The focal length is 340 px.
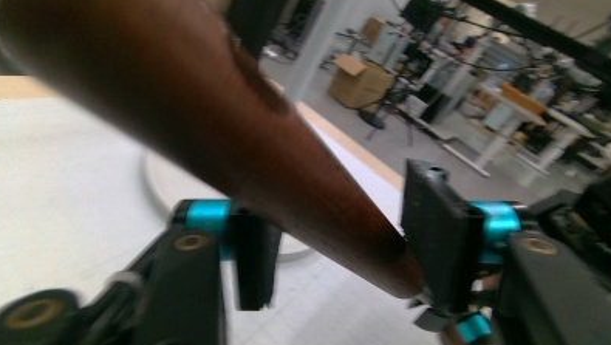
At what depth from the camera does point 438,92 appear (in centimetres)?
341.3

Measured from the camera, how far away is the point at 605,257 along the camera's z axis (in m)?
0.168

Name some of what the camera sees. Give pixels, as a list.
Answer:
- handle (238, 130)

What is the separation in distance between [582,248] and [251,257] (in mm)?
184

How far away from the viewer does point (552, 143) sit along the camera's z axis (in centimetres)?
371.2

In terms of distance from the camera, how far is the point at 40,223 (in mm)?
236

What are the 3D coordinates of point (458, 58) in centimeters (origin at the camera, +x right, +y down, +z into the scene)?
(155.2, -116.0, 335.3)

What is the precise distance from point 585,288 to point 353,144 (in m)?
0.583

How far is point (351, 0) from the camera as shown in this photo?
269mm

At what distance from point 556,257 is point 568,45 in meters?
1.043

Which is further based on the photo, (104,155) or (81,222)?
(104,155)

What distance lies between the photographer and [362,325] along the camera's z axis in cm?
29.1

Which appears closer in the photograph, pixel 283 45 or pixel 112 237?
pixel 112 237

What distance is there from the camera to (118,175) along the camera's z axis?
0.987ft

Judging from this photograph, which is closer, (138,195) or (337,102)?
(138,195)

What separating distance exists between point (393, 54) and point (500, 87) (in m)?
1.118

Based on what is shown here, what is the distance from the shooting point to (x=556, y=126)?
3688mm

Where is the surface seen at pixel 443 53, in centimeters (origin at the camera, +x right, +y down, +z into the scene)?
(144.5, -125.0, 347.6)
